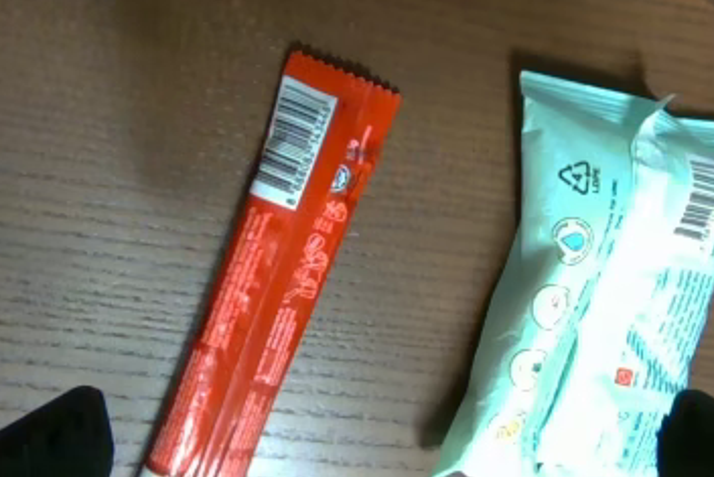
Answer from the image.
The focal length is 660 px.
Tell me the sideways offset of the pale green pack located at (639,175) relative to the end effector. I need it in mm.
Maybe 73 mm to the right.
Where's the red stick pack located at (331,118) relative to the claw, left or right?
Left, I think.
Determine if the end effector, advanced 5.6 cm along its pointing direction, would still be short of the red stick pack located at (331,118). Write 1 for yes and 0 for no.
1
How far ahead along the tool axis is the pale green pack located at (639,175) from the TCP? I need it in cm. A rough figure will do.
Roughly 10 cm.
